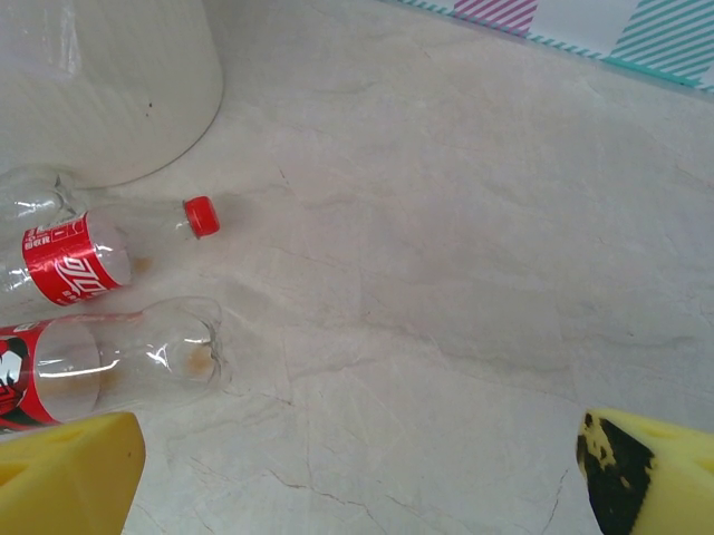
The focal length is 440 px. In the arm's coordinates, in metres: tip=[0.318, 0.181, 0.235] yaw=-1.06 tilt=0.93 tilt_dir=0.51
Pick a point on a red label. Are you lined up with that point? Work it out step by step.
Red label: at (65, 268)
Spot straight below the gripper: (360, 473)
Error right in the picture ≈ -0.203 m
Error up in the picture ≈ 0.130 m
Picture right, in the arm's axes = (cos(yaw), sin(yaw)) = (cos(-1.06), sin(-1.06)) = (0.489, -0.872)
Picture up, in the arm's axes = (-sin(yaw), cos(yaw)) = (0.872, 0.489)
Move = error right * picture right + error up * picture up = -0.203 * (0.489, -0.872) + 0.130 * (0.872, 0.489) = (0.014, 0.241) m
New position = tip + move = (0.318, 0.181) + (0.014, 0.241) = (0.332, 0.422) m
Distance to move = sqrt(0.014^2 + 0.241^2) = 0.241 m
Lined up (within 0.02 m)? 0.241 >= 0.02, so no
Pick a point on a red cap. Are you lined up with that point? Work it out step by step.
Red cap: at (199, 208)
Spot straight below the gripper: (360, 473)
Error right in the picture ≈ -0.119 m
Error up in the picture ≈ 0.182 m
Picture right, in the arm's axes = (cos(yaw), sin(yaw)) = (cos(-1.06), sin(-1.06)) = (0.489, -0.872)
Picture up, in the arm's axes = (-sin(yaw), cos(yaw)) = (0.872, 0.489)
Move = error right * picture right + error up * picture up = -0.119 * (0.489, -0.872) + 0.182 * (0.872, 0.489) = (0.101, 0.193) m
New position = tip + move = (0.318, 0.181) + (0.101, 0.193) = (0.419, 0.374) m
Distance to move = sqrt(0.101^2 + 0.193^2) = 0.218 m
Lined up (within 0.02 m)? 0.218 >= 0.02, so no
